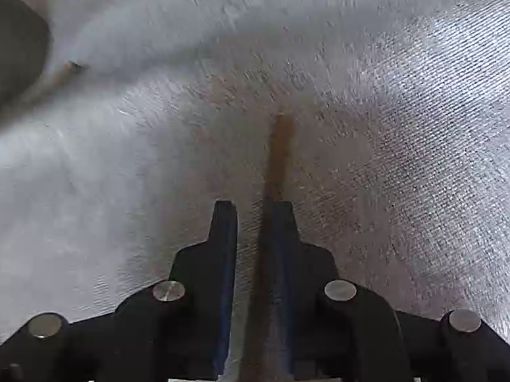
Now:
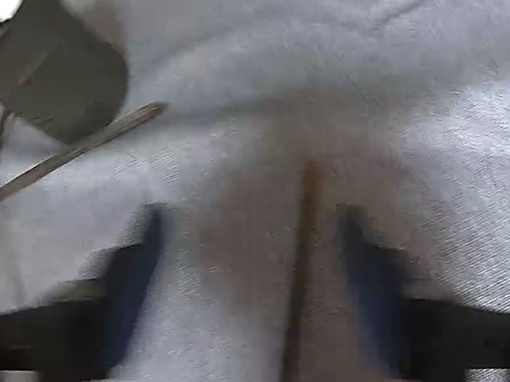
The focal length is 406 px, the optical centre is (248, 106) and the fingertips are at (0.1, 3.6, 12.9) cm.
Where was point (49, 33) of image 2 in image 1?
out of view
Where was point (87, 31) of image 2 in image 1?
out of view
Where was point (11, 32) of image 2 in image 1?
out of view
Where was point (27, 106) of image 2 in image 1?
out of view
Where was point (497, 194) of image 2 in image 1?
[478, 147]
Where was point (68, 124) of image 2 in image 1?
out of view
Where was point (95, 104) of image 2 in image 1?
[10, 72]
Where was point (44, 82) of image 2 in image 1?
out of view
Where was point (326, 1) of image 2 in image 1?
out of view
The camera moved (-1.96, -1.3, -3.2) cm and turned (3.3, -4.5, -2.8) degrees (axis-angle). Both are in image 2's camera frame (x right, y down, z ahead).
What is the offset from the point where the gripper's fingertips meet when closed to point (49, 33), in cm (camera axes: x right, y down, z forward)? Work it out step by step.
Match in image 1: out of view, so can't triangulate
Depth ≈ 19.3 cm
Right of the camera ≈ -10.5 cm
Down from the camera ≈ -3.8 cm
From the fingertips = (right, down, depth) − fingertips = (-10.5, -3.8, 19.3) − (0.1, 3.6, 12.9) = (-10.6, -7.4, 6.4) cm
Would the fingertips close on that exact spot? no
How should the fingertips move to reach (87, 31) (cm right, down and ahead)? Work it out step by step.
Match in image 1: out of view, so can't triangulate
Depth ≈ 22.5 cm
Right of the camera ≈ -9.6 cm
Down from the camera ≈ -4.4 cm
From the fingertips = (right, down, depth) − fingertips = (-9.6, -4.4, 22.5) − (0.1, 3.6, 12.9) = (-9.7, -8.0, 9.6) cm
Would the fingertips close on that exact spot? no
